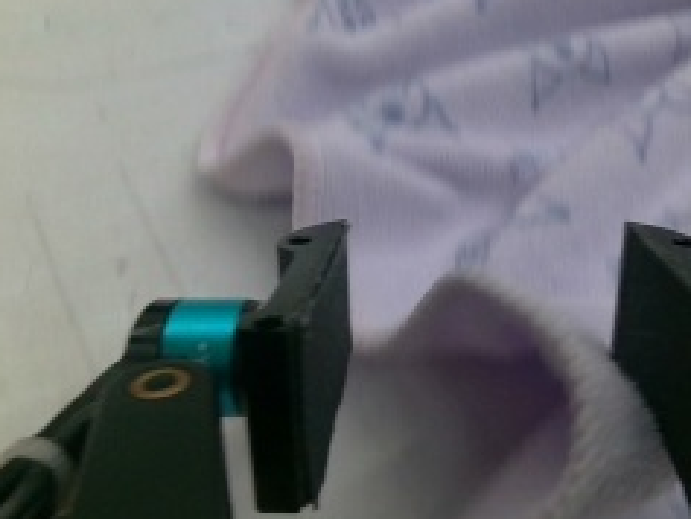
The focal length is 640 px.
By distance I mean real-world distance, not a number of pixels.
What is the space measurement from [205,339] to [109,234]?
72mm

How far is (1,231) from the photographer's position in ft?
0.461

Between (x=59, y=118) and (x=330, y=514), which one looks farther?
(x=59, y=118)

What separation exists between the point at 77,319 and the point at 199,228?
0.101 ft

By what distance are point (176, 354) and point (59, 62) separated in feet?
0.406

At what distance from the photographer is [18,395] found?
12.1cm

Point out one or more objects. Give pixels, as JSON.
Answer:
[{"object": "ribbed hem", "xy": [602, 438]}]

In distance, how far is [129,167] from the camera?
154 mm

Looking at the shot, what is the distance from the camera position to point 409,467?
11.8cm

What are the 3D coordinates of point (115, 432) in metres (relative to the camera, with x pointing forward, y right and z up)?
(0.065, -0.022, -0.017)

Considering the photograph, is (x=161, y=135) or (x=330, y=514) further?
(x=161, y=135)

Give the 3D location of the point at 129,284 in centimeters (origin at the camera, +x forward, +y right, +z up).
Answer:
(13.6, -4.3, -0.5)

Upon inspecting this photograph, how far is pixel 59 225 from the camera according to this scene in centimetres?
14.3

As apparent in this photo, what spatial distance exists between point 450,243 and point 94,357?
0.077m

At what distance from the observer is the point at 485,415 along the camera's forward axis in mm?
107

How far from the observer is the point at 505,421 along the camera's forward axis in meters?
0.106

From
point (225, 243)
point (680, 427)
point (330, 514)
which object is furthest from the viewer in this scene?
point (225, 243)

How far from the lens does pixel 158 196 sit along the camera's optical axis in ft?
0.491
